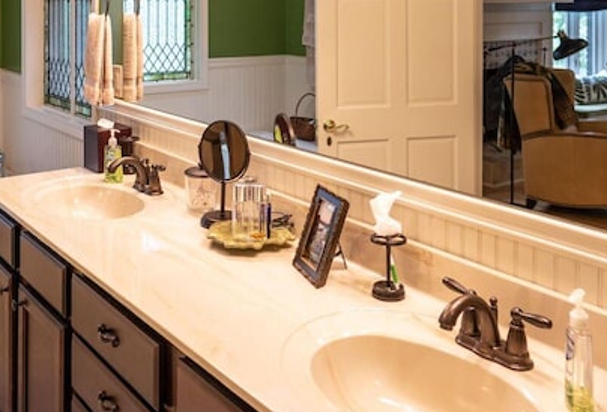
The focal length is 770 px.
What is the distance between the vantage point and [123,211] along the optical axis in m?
2.56

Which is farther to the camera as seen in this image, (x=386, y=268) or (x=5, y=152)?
(x=5, y=152)

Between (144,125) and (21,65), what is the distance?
1.58 metres

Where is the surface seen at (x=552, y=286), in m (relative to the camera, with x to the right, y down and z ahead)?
(0.46, 0.15, 1.44)

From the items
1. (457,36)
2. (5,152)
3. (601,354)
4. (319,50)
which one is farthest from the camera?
(5,152)

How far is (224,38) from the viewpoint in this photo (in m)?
2.46

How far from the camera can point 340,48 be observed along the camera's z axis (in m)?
1.91

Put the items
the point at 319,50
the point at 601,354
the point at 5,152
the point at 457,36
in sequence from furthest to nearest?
the point at 5,152 > the point at 319,50 > the point at 457,36 > the point at 601,354

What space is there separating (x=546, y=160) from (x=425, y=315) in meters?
0.38

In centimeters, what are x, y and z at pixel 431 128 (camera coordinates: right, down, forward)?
(29, -17, 172)

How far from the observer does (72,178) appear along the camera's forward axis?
9.03 feet

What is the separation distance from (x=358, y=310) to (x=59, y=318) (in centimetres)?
87

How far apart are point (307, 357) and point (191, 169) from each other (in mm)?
1124

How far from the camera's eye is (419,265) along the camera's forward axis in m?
1.70

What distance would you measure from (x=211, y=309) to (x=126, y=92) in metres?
1.50

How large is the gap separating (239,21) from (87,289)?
1.01 meters

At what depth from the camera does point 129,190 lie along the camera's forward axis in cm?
259

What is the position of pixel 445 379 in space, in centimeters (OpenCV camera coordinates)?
(25, 31, 139)

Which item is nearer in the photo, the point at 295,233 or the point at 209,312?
the point at 209,312

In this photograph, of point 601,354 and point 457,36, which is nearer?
point 601,354

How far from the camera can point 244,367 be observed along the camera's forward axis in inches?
51.5

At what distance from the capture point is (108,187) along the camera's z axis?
2.64 metres

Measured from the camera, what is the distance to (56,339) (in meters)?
1.99
